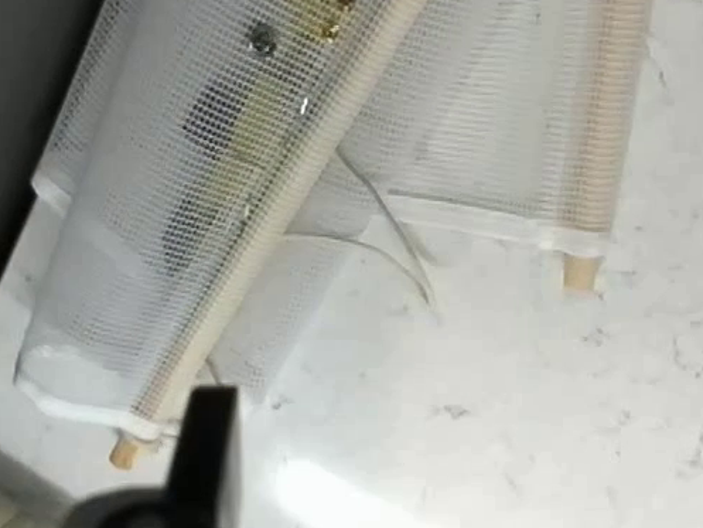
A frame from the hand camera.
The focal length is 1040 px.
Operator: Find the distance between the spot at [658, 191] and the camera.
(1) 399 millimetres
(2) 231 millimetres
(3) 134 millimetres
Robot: 1
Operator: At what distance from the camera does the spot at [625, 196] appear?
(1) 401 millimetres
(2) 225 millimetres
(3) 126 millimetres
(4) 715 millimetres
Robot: 1
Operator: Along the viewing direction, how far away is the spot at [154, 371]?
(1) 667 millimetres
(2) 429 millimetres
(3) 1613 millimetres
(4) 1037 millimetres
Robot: 2
